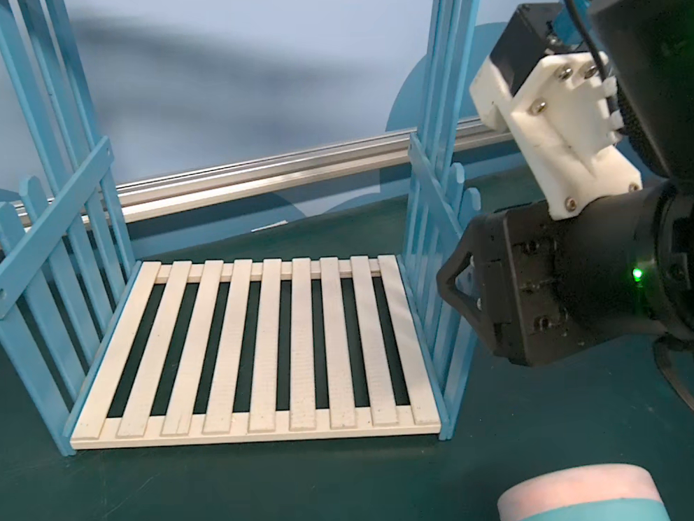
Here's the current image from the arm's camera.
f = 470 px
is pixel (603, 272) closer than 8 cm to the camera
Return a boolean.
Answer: false
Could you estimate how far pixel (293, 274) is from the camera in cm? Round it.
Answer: 46 cm
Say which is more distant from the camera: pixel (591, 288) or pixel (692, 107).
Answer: pixel (591, 288)
